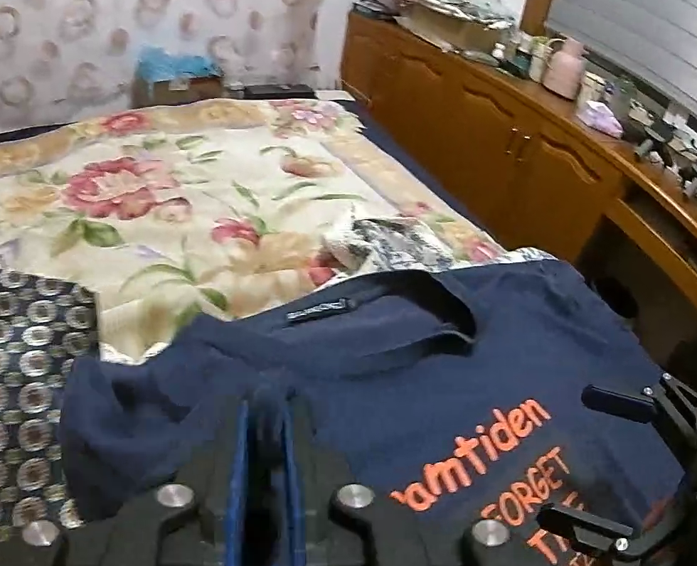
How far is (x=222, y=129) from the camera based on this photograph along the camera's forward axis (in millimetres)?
1121

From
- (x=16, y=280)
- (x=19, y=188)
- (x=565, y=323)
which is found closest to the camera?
(x=16, y=280)

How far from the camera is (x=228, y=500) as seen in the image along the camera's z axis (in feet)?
0.231

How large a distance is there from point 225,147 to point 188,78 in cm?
73.7

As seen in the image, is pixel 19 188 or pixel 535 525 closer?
pixel 535 525

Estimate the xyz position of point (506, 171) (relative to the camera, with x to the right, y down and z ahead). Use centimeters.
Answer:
(58.0, -39.7, 146.9)

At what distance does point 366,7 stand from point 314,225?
1542 millimetres

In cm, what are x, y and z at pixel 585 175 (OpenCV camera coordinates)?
(76.0, -33.5, 120.4)

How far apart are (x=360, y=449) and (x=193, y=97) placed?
162.6cm

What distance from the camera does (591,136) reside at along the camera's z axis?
116.5cm

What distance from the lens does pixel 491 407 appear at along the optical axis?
31.0 cm

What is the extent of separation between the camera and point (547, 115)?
1261 millimetres

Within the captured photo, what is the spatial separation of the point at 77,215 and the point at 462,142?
1.369m

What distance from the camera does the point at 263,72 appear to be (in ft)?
5.978

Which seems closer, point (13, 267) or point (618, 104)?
point (13, 267)

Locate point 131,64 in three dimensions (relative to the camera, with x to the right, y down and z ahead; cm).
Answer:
(-86.7, -94.4, 151.1)

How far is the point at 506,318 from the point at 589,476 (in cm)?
16.1

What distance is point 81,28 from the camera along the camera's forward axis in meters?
1.282

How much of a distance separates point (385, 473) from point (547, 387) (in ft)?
0.563

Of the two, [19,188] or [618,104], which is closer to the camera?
[19,188]

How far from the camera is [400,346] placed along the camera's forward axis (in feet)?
1.043

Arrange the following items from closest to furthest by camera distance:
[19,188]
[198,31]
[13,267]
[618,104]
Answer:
[13,267]
[19,188]
[618,104]
[198,31]

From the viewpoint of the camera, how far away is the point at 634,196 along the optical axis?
1.139 meters
